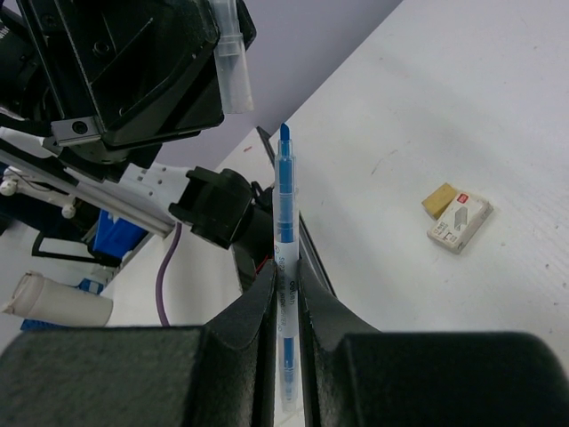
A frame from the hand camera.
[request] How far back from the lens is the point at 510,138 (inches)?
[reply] 13.2 inches
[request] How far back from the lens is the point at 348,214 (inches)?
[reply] 17.1 inches
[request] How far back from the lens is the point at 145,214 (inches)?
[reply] 29.0 inches
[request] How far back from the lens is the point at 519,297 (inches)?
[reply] 10.6 inches
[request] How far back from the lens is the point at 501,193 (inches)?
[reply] 12.5 inches
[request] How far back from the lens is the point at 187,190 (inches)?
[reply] 16.1 inches
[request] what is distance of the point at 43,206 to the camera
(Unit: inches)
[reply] 53.9 inches
